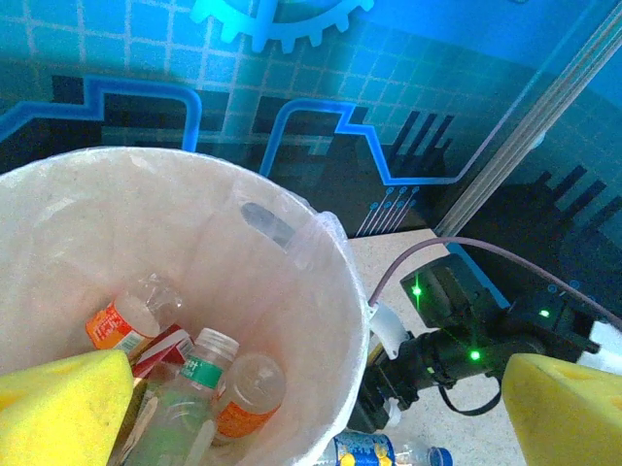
[request] how far is the lined bin at pixel <97, 214> off the gripper centerline, left or right? Report lengths in inches.
[reply] 7.3 to the left
[request] Moving forward 4 inches along where it's aimed, does the hand stay short of the lined bin at pixel <97, 214>?
[reply] Yes.
